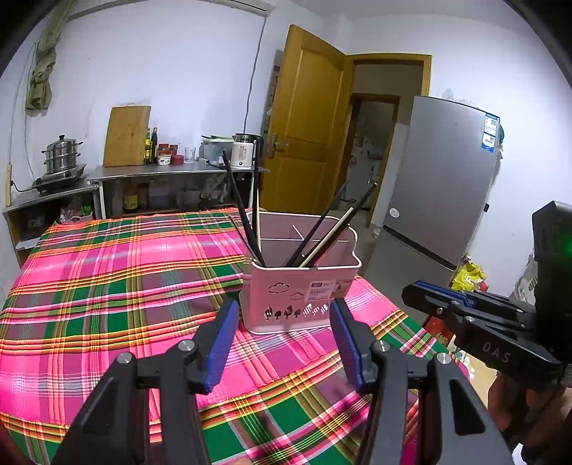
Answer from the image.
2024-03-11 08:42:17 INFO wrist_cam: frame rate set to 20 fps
1. How much greater is the camera distance to the point at x=192, y=272 than to the point at x=200, y=305 (cm)?
About 6.3 cm.
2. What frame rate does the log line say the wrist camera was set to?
20 fps
3. How distant is the point at x=358, y=69 from the pink holder seen at x=304, y=286 (cm)?
About 377.5 cm.
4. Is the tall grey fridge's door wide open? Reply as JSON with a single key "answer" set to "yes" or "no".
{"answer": "no"}
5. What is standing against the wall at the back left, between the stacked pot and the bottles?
It is a wooden board, which looks like a large cutting board.
6. How do the point at x=148, y=97 and the plaid table seen at x=107, y=286 compare, which is closer to the camera?
The plaid table seen at x=107, y=286.
7. Guess how far the pink holder seen at x=304, y=286 is from the lens. Answer in cm.
About 26.7 cm.
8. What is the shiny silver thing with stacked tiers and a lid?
a metal steamer pot
